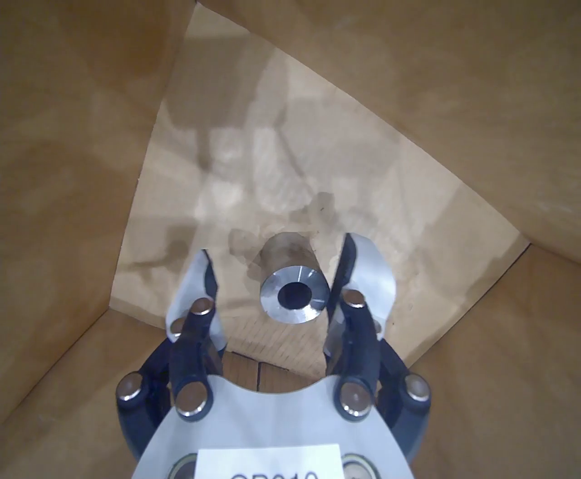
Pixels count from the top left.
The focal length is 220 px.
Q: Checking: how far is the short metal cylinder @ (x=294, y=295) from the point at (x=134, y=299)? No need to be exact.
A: about 15 cm
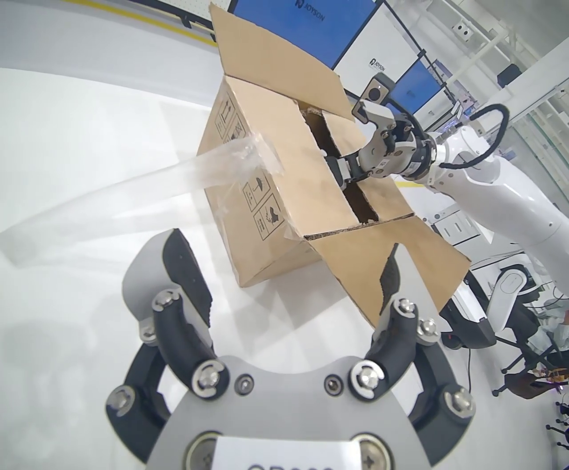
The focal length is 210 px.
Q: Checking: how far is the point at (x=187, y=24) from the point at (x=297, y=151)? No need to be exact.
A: about 244 cm
